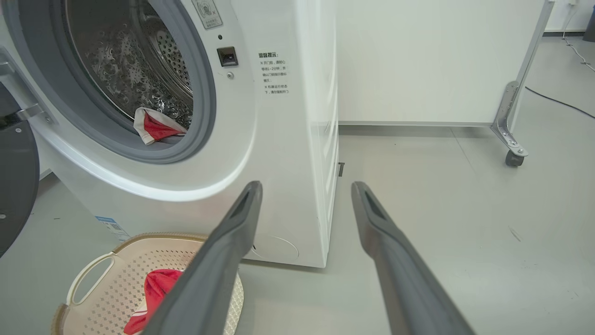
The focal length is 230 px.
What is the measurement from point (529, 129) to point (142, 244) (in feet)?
4.582

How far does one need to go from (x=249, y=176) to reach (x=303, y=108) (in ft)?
0.483

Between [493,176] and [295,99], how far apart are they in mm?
785

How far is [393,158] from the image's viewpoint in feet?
2.817

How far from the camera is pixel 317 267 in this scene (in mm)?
556

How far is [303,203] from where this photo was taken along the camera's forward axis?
0.394 m

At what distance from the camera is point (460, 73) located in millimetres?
734

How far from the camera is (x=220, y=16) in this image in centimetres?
24.7

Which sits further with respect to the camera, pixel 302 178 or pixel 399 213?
pixel 399 213

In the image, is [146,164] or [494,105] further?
[494,105]

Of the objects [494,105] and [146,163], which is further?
[494,105]

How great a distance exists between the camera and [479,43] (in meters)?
0.667

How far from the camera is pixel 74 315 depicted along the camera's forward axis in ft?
1.225

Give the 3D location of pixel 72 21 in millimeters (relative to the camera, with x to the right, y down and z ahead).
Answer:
(-387, -279, 374)

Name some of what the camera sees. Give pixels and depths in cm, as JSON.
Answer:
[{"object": "white panel", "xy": [418, 61], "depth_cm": 74.1}, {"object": "castor", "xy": [513, 158], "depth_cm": 72.6}]

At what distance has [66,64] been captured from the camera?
382mm

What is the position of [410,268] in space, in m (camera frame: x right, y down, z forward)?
(0.036, 0.027, 0.072)

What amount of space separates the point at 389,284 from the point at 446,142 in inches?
40.05
